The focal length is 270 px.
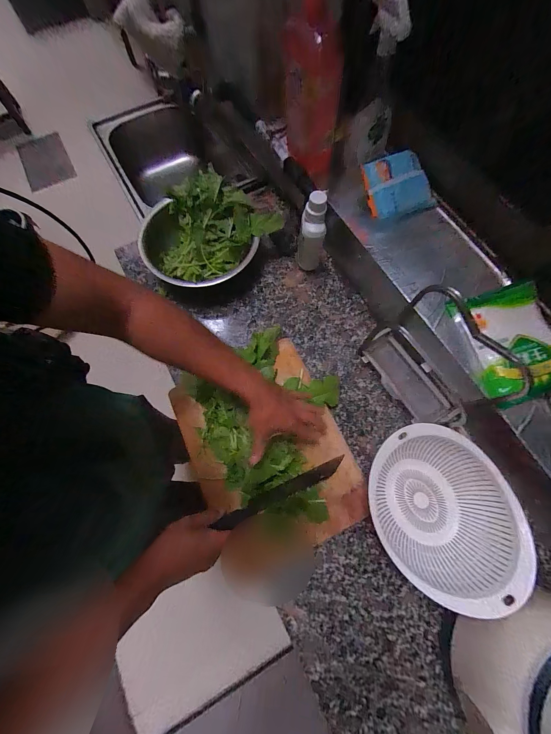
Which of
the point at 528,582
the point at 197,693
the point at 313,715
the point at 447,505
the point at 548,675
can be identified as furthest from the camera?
the point at 197,693

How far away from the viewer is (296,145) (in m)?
0.595

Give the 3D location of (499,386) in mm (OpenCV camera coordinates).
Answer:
(381, 33, 453)

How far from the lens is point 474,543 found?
1.489 ft

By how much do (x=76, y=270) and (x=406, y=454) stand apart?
1.977 ft

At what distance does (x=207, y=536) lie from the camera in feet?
1.156

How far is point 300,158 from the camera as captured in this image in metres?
0.617

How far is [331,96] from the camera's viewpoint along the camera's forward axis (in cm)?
47.8

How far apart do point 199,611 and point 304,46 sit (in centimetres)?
176.9

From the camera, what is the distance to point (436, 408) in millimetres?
556

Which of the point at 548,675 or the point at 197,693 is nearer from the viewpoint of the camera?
the point at 548,675

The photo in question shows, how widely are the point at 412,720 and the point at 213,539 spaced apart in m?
0.462

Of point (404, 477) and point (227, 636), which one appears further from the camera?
point (227, 636)

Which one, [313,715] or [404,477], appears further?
[313,715]

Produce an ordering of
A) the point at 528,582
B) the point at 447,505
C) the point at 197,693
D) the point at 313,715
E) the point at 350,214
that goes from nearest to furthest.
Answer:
the point at 528,582
the point at 447,505
the point at 350,214
the point at 313,715
the point at 197,693

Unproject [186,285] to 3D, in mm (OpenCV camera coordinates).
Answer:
(-195, -179, 583)

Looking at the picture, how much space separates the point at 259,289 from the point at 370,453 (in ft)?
1.494

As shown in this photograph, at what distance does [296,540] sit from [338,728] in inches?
10.53

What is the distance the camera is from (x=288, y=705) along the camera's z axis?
0.865 meters

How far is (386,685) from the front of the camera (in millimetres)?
441

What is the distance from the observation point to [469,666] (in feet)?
1.217

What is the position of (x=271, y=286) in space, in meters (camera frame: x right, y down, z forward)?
(-0.009, -0.204, 0.668)

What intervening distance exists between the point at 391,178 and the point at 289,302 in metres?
0.316
